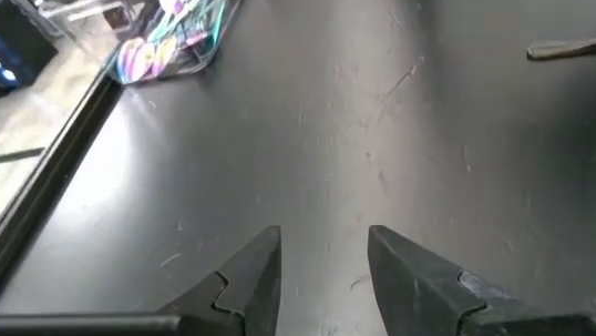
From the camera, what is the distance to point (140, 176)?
0.330 meters

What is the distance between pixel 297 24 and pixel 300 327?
31.5 centimetres

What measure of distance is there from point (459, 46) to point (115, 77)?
15.36 inches

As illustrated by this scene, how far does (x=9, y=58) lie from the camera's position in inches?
100.17

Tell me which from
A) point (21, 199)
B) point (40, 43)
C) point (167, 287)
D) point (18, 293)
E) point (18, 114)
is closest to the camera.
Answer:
point (167, 287)

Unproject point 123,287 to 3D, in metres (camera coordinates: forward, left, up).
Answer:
(0.257, 0.128, -0.088)

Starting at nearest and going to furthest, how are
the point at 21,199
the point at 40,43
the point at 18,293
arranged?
1. the point at 18,293
2. the point at 21,199
3. the point at 40,43

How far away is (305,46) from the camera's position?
368 millimetres

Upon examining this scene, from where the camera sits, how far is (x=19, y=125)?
238.9 cm

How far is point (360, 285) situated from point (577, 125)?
16.3cm

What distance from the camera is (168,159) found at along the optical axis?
33.2 centimetres

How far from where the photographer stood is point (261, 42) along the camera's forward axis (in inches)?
15.70

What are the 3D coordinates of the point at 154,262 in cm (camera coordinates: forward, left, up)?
(26.2, 10.7, -7.0)

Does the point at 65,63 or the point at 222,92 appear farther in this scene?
the point at 65,63

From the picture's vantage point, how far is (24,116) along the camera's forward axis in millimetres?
2443

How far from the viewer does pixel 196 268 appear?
246mm

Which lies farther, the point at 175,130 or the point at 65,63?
the point at 65,63

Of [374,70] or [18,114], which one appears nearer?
[374,70]

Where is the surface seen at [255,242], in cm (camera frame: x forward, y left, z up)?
(9.1, 1.1, -1.9)

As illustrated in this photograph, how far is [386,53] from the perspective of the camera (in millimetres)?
318

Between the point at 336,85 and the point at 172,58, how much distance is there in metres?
0.211

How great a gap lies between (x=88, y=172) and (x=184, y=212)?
0.150 metres

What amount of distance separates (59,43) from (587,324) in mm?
3800
